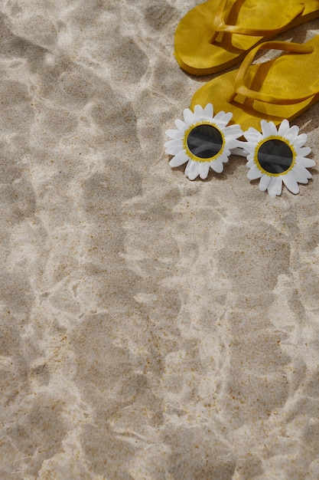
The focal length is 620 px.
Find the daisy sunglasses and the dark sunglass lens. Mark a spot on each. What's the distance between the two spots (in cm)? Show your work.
Daisy sunglasses: at (224, 142), depth ≈ 66.5 cm
Dark sunglass lens: at (275, 156), depth ≈ 65.9 cm
Difference across the image ≈ 5.5 cm
Depth difference = 66.5 - 65.9 = 0.6 cm
Total distance = √(difference across the image² + depth difference²) = √(5.5² + 0.6²) = 5.5 cm
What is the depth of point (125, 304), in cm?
62.3
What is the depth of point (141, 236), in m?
0.646
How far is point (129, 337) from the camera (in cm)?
61.3
